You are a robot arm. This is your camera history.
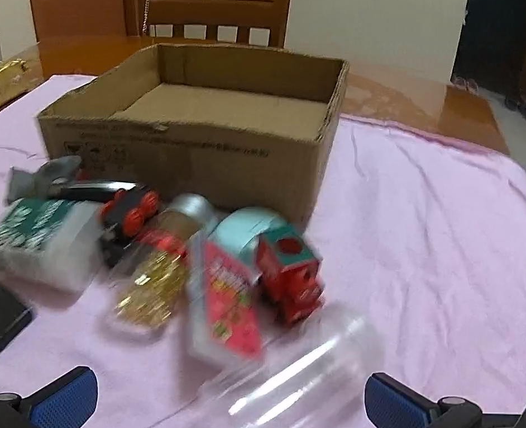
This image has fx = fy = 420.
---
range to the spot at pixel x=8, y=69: 53.4cm
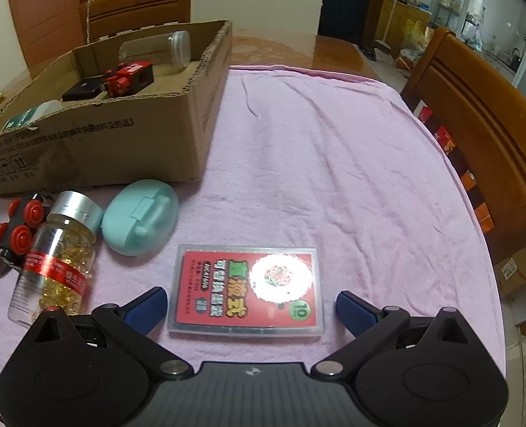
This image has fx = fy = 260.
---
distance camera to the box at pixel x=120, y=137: 14.8cm
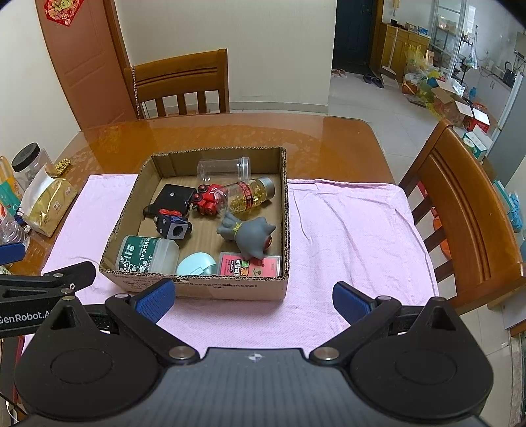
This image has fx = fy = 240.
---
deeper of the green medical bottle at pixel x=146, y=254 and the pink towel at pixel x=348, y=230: the pink towel
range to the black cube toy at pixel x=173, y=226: 32.9cm
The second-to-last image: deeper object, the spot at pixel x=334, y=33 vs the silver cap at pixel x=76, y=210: the spot at pixel x=334, y=33
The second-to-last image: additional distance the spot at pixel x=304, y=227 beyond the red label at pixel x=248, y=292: 3.9cm
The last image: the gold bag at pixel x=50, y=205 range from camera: 39.6cm
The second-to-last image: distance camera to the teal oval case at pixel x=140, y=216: 15.2cm
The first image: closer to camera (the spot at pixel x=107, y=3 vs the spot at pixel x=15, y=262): the spot at pixel x=15, y=262
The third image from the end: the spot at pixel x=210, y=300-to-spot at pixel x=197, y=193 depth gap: 11.5cm
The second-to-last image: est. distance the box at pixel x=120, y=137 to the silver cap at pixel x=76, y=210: 5.5cm
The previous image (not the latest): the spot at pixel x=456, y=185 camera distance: 22.0cm
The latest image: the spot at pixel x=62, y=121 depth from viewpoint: 108.4cm
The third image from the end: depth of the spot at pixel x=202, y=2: 93.2cm
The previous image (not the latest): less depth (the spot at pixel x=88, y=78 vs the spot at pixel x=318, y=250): the spot at pixel x=318, y=250
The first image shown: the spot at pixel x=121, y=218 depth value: 27.2cm
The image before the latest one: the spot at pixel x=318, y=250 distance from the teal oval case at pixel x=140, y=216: 11.7cm
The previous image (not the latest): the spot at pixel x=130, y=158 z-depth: 16.4cm
